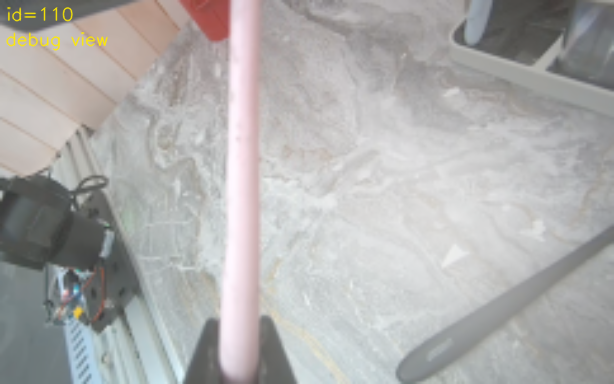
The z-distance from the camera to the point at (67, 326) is 36.9 cm.
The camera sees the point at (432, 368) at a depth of 23.2 cm.
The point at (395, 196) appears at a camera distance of 28.7 cm.
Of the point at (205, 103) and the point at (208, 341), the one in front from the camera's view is the point at (208, 341).
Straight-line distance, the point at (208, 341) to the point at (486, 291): 21.3 cm.
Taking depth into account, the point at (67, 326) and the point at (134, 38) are 48.6 cm apart.
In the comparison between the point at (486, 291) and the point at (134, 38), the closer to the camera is the point at (486, 291).
